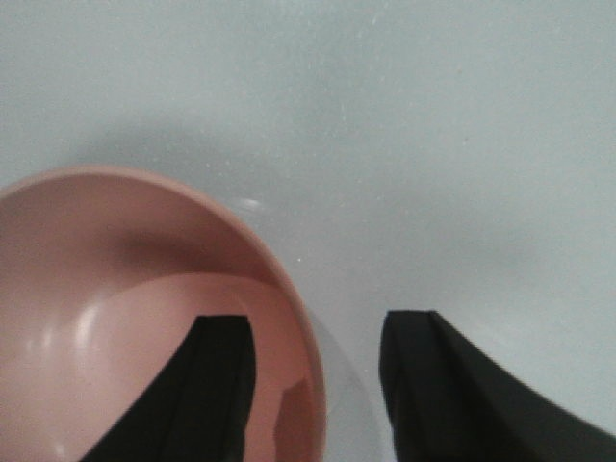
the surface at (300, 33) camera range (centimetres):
19.4
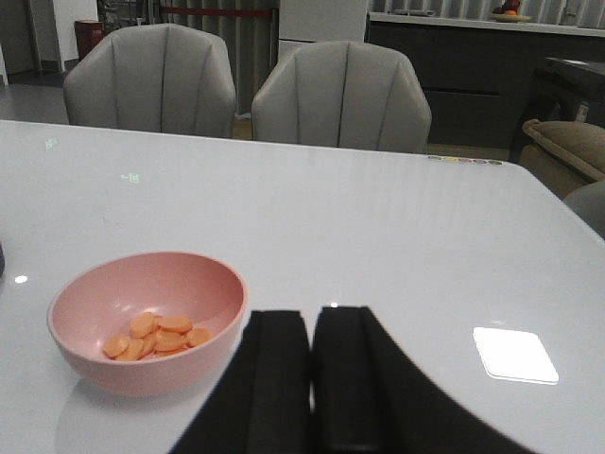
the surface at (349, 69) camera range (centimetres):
132.6
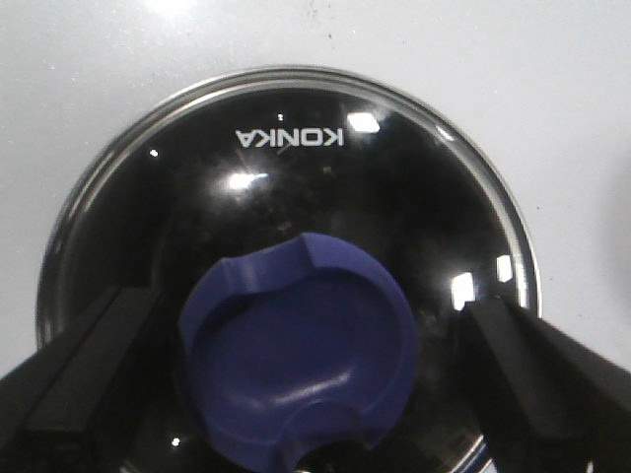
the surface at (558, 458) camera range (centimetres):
7.6
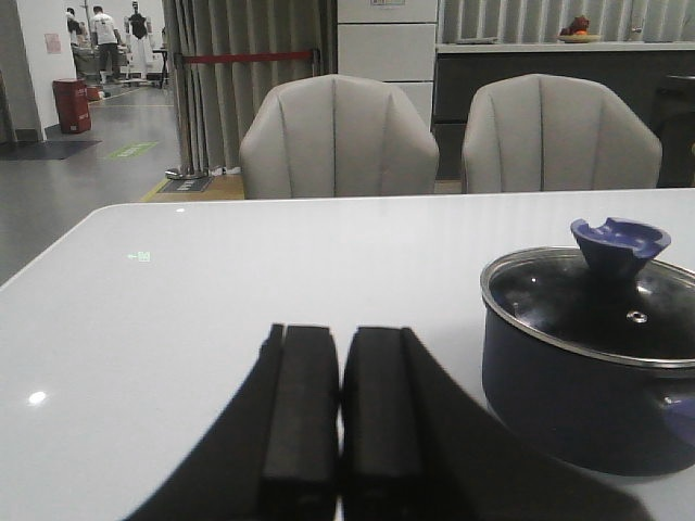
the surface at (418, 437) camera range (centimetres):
8.4
